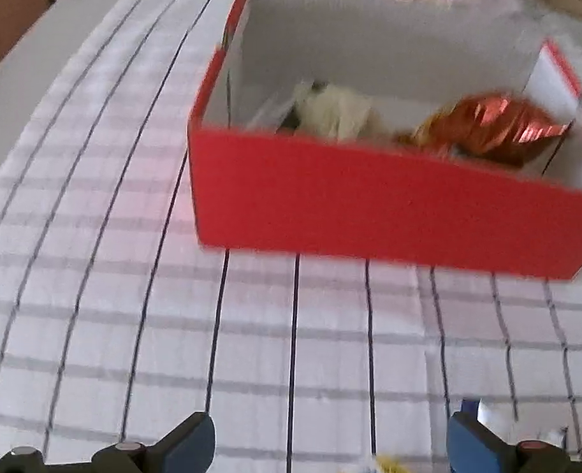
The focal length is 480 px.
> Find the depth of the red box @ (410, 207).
About 263mm.
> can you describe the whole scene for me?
there's a red open-topped container with a pale inside on a white surface with a dark grid pattern. inside it are a shiny copper-orange wrapped item and something pale and crumpled. two dark gripper fingertips show at the bottom, with a few partly visible small items near them.
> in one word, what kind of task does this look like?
packing
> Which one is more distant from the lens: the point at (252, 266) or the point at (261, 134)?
The point at (252, 266).
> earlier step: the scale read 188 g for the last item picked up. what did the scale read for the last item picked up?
it read 188 g.
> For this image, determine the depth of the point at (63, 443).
About 225mm.
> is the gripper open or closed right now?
it's open, with the two fingers well apart.
